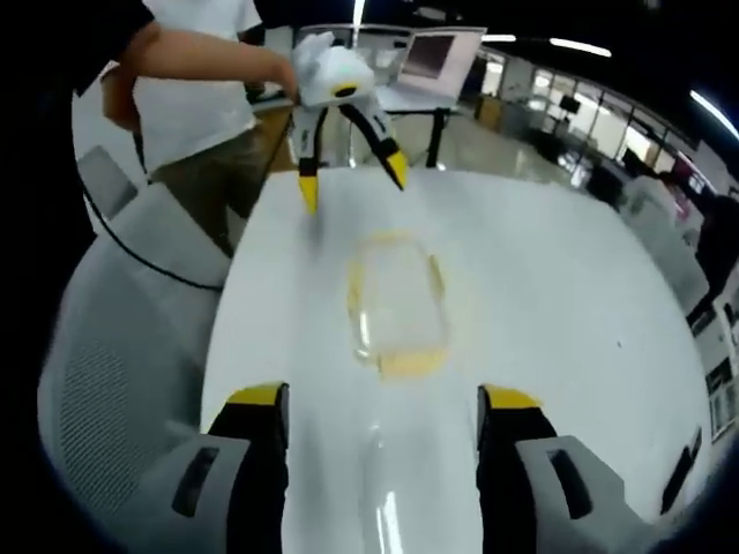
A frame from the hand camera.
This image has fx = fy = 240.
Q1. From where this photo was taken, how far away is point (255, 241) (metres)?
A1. 0.337 metres

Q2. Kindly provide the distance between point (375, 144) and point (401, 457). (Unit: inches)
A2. 12.6 inches

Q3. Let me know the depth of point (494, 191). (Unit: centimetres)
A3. 49.1 centimetres

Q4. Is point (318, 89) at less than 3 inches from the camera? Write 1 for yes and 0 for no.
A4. 0

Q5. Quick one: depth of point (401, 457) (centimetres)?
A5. 17.3 centimetres

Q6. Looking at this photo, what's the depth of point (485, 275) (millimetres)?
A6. 317 millimetres

